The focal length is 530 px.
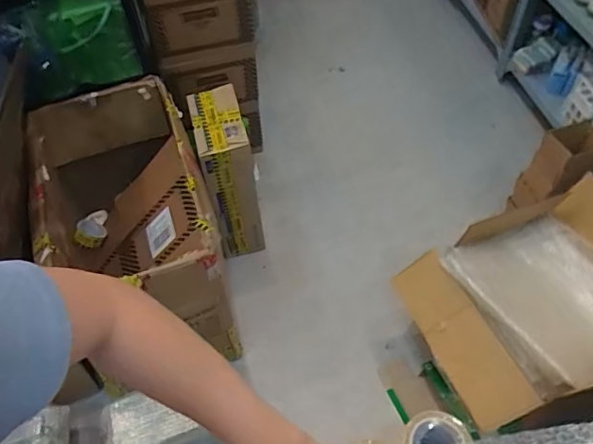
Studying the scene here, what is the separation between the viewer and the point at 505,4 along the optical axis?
6.672 ft

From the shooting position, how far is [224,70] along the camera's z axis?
1.688 metres

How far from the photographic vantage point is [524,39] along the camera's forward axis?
82.38 inches

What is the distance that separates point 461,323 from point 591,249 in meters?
0.375

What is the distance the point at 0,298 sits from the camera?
31.1 centimetres

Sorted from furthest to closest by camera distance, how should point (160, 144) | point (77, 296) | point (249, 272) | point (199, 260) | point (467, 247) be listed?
point (249, 272) → point (160, 144) → point (467, 247) → point (199, 260) → point (77, 296)

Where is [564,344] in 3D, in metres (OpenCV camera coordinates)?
(0.635, 0.292, 1.301)

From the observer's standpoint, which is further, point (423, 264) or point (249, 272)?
point (249, 272)

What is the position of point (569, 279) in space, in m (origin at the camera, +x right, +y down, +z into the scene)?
(0.661, 0.139, 1.327)

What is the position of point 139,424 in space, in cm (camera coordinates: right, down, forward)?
(-36.7, 47.3, 121.0)

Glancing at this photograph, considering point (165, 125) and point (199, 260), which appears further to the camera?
point (165, 125)

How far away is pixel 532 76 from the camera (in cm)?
200.4

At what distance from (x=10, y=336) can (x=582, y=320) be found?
131.6 cm

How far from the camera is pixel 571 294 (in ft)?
4.319

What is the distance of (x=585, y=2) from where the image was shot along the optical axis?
1.707 meters

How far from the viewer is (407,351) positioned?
148.2 centimetres

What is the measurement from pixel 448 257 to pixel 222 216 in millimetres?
667

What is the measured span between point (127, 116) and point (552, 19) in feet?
5.189

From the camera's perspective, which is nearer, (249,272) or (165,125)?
(165,125)

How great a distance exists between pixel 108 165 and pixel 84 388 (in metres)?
0.665

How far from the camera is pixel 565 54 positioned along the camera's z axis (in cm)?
192.3

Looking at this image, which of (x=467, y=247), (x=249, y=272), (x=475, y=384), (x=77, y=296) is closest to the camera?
(x=77, y=296)

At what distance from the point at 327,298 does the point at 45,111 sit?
954mm
